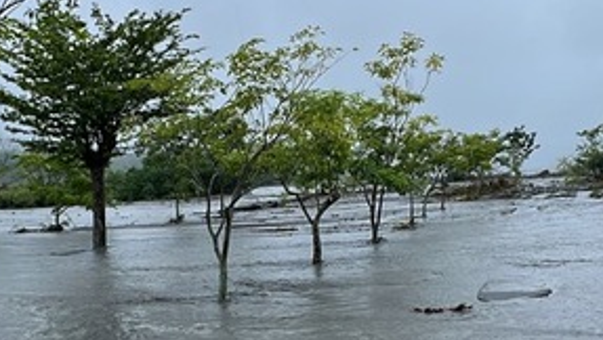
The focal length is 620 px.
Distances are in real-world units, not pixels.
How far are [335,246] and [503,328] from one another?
16840mm

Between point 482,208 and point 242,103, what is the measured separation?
39.6 metres

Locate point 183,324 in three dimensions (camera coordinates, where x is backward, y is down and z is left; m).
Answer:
(-12.38, 3.18, 2.42)

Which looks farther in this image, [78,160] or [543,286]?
[78,160]

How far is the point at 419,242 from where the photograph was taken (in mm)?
27423

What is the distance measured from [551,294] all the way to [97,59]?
22699 mm

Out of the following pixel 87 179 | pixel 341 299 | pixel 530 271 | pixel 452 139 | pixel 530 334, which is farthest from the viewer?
pixel 452 139

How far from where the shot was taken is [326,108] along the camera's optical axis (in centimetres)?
1507

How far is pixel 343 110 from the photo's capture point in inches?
693

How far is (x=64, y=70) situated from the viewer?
2869cm

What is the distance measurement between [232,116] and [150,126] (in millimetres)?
2248

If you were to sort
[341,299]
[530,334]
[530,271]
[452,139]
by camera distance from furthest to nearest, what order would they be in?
[452,139] > [530,271] > [341,299] > [530,334]

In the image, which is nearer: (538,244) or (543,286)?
(543,286)

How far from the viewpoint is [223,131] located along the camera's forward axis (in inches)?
570

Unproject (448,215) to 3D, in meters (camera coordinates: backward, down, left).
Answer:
(-45.47, 3.41, -10.65)

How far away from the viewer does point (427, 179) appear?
45.4 m

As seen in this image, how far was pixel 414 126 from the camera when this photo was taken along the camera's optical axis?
2723 centimetres

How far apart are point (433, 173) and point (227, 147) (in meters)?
37.2

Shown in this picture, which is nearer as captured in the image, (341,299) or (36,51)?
(341,299)

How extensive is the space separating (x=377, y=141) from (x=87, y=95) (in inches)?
524

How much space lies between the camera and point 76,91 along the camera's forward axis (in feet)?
94.5

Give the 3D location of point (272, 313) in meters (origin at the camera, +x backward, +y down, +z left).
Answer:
(-12.98, 3.09, 0.64)

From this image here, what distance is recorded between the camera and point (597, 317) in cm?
1102
